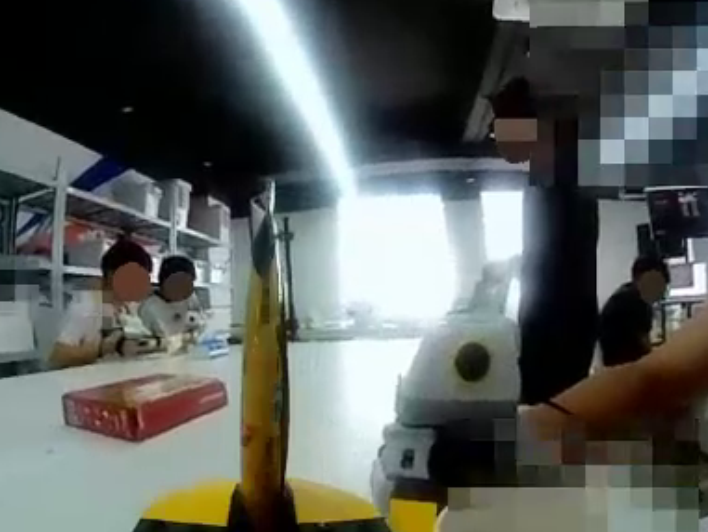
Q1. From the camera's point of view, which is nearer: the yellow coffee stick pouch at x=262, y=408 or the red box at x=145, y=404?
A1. yellow coffee stick pouch

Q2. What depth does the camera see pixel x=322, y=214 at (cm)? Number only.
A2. 542.4

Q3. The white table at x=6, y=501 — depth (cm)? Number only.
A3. 18.8

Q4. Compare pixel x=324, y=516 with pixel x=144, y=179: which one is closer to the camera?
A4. pixel x=324, y=516

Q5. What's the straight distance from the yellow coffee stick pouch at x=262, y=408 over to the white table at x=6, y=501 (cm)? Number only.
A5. 32.7

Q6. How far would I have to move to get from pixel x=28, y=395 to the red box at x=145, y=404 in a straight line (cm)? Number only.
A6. 41.2

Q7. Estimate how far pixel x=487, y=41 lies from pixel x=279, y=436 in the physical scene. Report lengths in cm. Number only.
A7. 342.1

